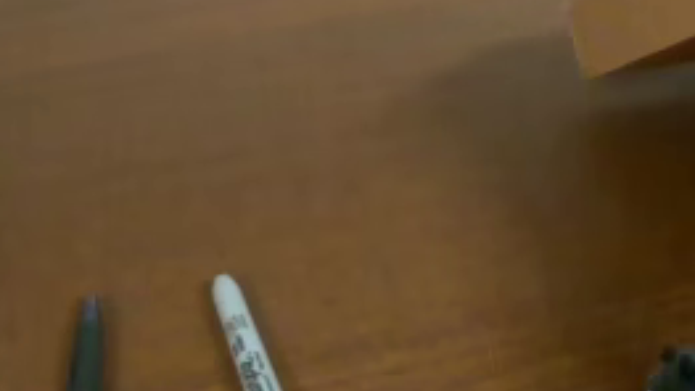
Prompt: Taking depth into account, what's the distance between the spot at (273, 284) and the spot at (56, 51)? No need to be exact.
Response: About 24 cm.

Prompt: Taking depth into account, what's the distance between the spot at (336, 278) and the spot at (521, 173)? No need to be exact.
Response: About 10 cm.

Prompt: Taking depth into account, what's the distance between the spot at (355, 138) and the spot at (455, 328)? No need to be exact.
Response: About 12 cm.

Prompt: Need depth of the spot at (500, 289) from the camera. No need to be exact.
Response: About 33 cm.

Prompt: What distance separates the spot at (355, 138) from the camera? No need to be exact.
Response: About 40 cm.

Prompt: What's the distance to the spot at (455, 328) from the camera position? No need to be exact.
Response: About 32 cm.

